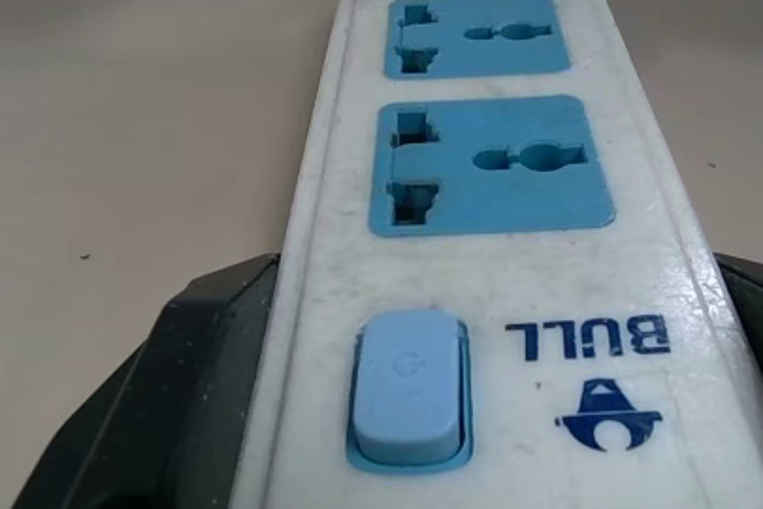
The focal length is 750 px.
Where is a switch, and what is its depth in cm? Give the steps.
Pixel: (407, 402)
Edges: (355, 387), (461, 389)
Apparent size = sqrt((461 - 355)^2 + (389 - 387)^2) = 106 px
True size: about 1.0 cm
Depth = focal length * true size / apparent size = 750 * 1.0 / 106 = 7.1 cm
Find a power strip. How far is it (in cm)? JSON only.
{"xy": [500, 285], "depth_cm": 8.8}
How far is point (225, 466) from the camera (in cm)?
7.0
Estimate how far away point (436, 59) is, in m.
0.131
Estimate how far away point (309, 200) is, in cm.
10.2
